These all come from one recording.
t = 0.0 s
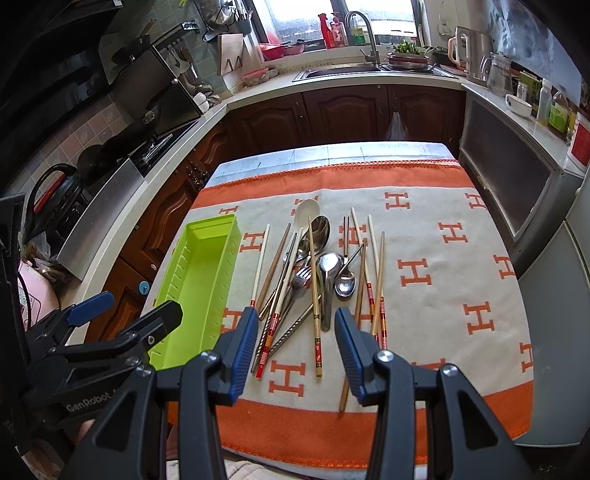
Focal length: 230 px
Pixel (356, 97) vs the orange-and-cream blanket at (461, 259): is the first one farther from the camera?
Yes
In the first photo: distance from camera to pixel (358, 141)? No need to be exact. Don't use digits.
Nine hundred twenty-two millimetres
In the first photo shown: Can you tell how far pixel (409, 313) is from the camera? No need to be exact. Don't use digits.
Two hundred fifty-seven millimetres
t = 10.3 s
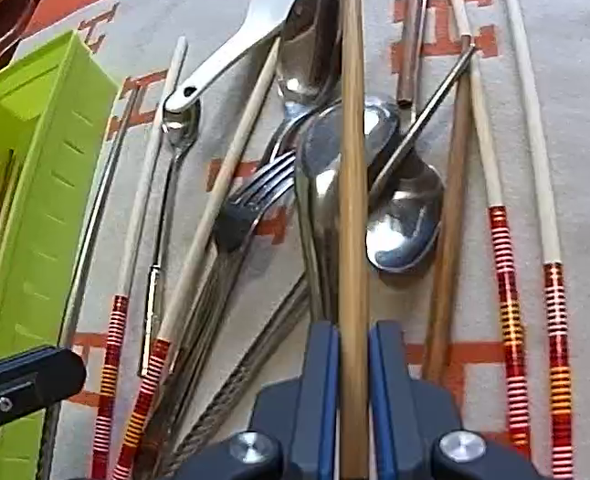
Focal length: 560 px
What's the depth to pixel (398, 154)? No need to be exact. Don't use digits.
One hundred ninety millimetres
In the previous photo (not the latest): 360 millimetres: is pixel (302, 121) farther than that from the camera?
Yes
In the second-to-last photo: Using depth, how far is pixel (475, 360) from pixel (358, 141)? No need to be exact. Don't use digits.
Nine hundred eighty-one millimetres
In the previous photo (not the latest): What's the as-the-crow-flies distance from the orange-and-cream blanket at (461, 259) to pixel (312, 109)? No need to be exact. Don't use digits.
Eight hundred sixty millimetres
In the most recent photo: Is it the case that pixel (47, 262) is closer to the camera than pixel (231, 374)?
No
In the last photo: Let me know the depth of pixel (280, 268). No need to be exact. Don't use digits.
Two hundred twelve millimetres
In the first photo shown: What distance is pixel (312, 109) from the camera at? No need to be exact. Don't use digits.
Eight hundred twenty-nine millimetres
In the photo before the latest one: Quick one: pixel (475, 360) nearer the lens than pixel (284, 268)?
Yes
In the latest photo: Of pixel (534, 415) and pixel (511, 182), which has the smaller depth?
Pixel (534, 415)
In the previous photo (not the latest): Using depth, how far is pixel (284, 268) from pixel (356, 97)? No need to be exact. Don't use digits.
Eight hundred thirty-nine millimetres
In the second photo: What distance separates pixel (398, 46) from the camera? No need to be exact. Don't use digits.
Two hundred twenty-two millimetres
